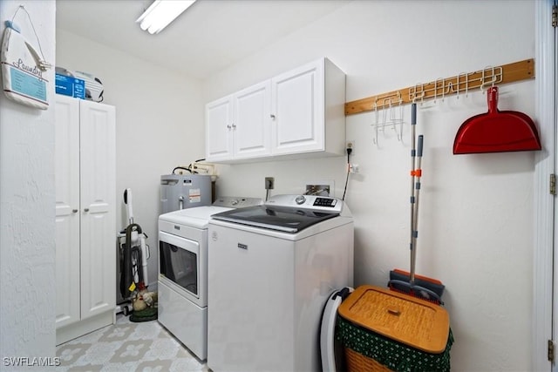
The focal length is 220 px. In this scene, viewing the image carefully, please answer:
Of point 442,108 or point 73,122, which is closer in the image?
point 442,108

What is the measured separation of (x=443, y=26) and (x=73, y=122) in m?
2.84

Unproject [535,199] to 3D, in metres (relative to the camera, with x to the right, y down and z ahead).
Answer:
(1.33, 0.07, 1.16)

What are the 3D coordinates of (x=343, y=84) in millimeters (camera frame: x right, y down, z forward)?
(516, -822, 1802)

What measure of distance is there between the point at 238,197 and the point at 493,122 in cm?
216

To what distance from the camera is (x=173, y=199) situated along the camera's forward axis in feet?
8.11

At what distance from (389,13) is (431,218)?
1.48 meters

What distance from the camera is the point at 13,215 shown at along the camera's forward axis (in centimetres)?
70

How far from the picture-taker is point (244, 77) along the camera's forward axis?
8.64 ft

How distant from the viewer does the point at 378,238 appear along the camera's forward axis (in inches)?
66.1

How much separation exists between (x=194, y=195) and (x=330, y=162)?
1.59 metres

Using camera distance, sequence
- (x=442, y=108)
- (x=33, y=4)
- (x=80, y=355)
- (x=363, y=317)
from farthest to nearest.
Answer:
1. (x=80, y=355)
2. (x=442, y=108)
3. (x=363, y=317)
4. (x=33, y=4)

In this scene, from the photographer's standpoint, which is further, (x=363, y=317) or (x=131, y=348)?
(x=131, y=348)

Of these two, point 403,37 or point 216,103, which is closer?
point 403,37

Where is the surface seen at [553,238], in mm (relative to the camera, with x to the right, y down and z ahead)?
(1367, 261, 1114)

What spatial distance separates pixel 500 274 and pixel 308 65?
1.77 meters

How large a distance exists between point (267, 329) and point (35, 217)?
1.17 m

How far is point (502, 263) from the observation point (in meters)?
1.26

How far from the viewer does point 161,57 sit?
103 inches

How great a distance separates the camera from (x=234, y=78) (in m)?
2.74

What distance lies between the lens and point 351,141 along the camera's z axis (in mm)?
1806

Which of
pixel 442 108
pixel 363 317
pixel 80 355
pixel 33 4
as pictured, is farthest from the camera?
pixel 80 355

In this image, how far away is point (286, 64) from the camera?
2.24 m
